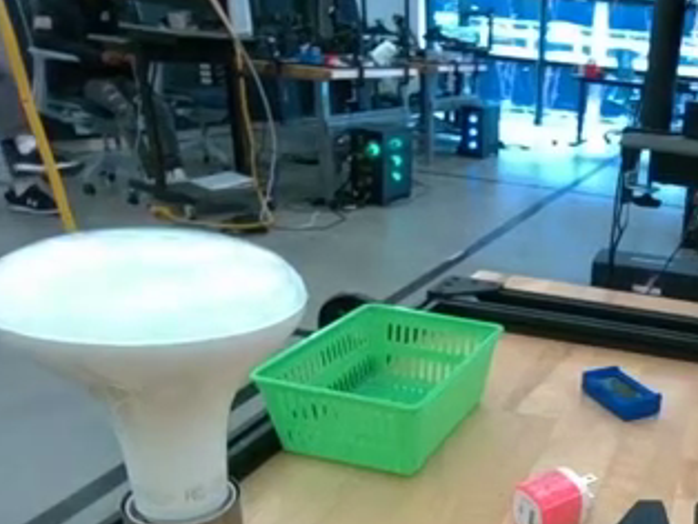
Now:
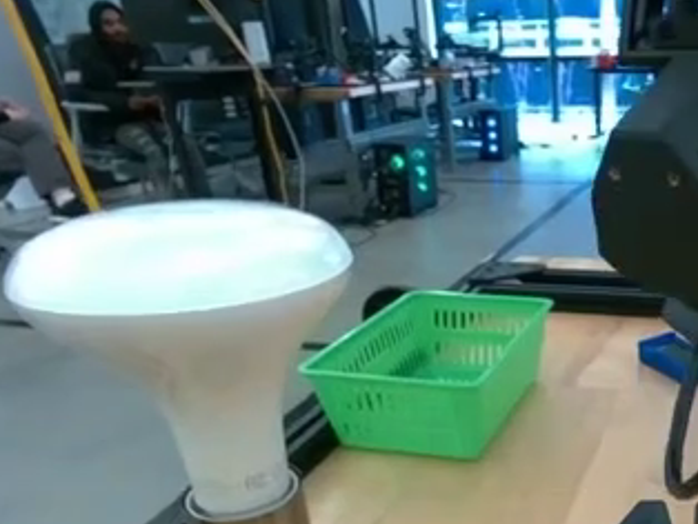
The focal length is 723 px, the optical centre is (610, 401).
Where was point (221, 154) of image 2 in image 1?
[191, 119]
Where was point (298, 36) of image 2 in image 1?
[285, 11]
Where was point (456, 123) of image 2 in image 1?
[437, 115]
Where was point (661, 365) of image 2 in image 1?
[602, 397]
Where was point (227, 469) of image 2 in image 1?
[169, 481]
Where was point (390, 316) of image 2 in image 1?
[343, 327]
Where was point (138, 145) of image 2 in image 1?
[108, 101]
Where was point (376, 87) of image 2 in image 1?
[359, 72]
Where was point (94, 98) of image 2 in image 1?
[64, 47]
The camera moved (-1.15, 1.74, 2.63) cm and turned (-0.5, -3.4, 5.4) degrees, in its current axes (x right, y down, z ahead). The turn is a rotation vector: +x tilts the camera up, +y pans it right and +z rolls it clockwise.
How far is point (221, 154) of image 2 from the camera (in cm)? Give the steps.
In image 1: (191, 119)
Lens distortion: small
With the camera's turn undone = (191, 119) rotated by (0.5, 3.4, -5.4) degrees = (221, 159)
Disparity in y = 159 - 154 = 5 px, too small to triangulate
Depth ≈ 374.7 cm
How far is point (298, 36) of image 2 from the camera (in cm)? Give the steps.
In image 1: (285, 11)
Lens distortion: small
With the camera's turn undone = (285, 11) rotated by (0.5, 3.4, -5.4) degrees = (300, 43)
Disparity in y = 43 - 36 = 7 px, too small to triangulate
Depth ≈ 367.1 cm
